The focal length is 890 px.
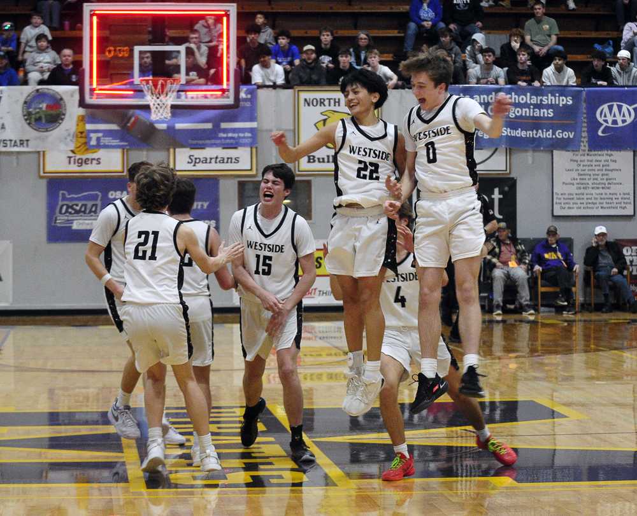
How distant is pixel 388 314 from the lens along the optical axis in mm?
6559

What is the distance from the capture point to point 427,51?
6.16 metres

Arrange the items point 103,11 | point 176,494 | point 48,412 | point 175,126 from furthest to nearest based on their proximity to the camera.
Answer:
point 175,126, point 103,11, point 48,412, point 176,494

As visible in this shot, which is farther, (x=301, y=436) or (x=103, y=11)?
(x=103, y=11)

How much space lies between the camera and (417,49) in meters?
18.6

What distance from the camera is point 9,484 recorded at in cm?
578

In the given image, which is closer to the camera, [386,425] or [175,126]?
[386,425]

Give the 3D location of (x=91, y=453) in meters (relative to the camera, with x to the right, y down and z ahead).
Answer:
(-1.71, 1.47, 6.69)

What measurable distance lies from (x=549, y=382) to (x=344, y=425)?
302cm

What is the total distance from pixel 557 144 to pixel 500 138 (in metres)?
1.20

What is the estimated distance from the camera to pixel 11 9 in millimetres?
19000

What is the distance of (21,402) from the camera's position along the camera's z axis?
859cm

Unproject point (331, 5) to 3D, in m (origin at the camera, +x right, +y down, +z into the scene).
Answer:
(0.30, -5.76, 20.25)

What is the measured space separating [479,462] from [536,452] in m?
0.54

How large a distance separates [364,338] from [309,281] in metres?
7.39

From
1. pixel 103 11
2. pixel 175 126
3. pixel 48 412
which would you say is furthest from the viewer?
pixel 175 126

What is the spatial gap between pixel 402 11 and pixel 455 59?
359cm

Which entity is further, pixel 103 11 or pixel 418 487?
pixel 103 11

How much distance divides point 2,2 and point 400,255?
15871 millimetres

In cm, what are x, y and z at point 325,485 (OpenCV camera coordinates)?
(5, 149, 582)

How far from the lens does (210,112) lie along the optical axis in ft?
53.2

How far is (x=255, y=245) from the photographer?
22.2 feet

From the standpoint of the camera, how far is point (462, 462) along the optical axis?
255 inches
